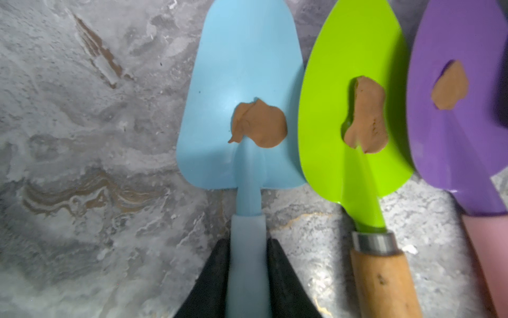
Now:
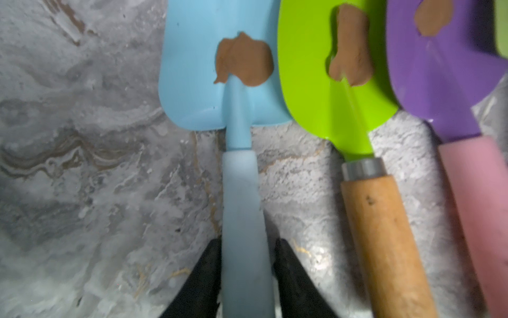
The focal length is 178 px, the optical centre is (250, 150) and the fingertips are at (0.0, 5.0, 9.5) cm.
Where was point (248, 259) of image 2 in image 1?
out of view
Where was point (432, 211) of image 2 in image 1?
[457, 280]
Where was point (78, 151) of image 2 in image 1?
[104, 191]
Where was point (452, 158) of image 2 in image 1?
[478, 233]
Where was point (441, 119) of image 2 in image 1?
[462, 190]
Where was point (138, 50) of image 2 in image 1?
[171, 97]
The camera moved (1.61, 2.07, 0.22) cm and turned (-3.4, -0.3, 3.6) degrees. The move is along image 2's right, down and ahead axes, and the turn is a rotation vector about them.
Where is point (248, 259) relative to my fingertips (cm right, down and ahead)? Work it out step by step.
Match in image 1: out of view, so can't triangulate
Depth by eye ≈ 7.3 cm
Right of the camera ≈ -0.1 cm
Down from the camera ≈ 4.2 cm
Offset = (right, down, depth) - fingertips = (-0.1, 4.2, 7.3) - (0.0, 5.0, 9.5) = (-0.1, -0.8, -2.2) cm
Would the fingertips close on that exact spot? no
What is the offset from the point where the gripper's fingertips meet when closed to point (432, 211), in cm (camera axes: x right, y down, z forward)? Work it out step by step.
Match in image 1: (457, 280)
Lens distortion: small, but non-square pixels can throw off triangulation
Depth by eye ≈ 9.3 cm
Right of the camera ≈ 9.6 cm
Down from the camera ≈ 3.0 cm
Offset = (right, down, depth) - fingertips = (9.6, 3.0, 9.3) - (0.0, 5.0, 9.5) = (9.6, -2.0, -0.2) cm
Would the fingertips close on that exact spot? no
